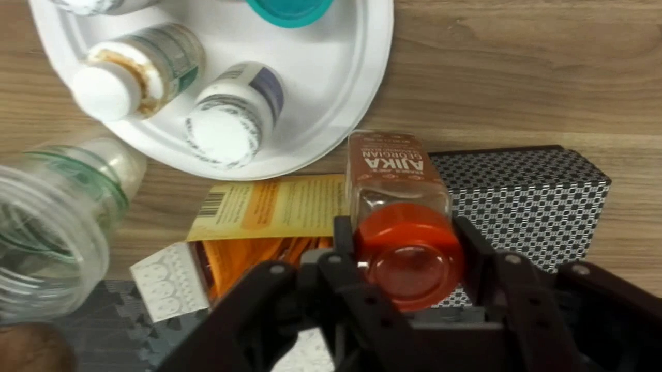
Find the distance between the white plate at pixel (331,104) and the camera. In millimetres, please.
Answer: 271
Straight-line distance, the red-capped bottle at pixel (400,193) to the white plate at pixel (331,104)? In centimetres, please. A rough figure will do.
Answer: 13
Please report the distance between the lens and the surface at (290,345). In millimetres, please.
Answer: 119
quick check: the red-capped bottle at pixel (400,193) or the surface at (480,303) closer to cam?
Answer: surface at (480,303)
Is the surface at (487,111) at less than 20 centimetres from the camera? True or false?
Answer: false
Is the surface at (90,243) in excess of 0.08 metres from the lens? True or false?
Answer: true
